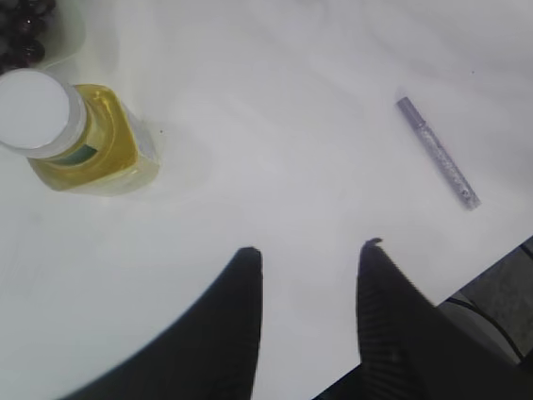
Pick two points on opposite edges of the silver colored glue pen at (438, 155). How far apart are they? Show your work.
Real span ≈ 13.0 cm
Edges: (401, 99), (474, 209)
Span in the image = √((474 - 401)² + (209 - 99)²) = 132 px
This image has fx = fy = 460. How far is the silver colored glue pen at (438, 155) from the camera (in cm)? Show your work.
Distance from the camera = focal length · real span / span in the image = 460 · 13.0 / 132 = 45.3 cm
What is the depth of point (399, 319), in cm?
8.3
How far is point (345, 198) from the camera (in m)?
0.44
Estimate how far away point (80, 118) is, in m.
0.22
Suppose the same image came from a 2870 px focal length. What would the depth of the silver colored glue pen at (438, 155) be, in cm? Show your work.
Distance from the camera = focal length · real span / span in the image = 2870 · 13.0 / 132 = 282.7 cm
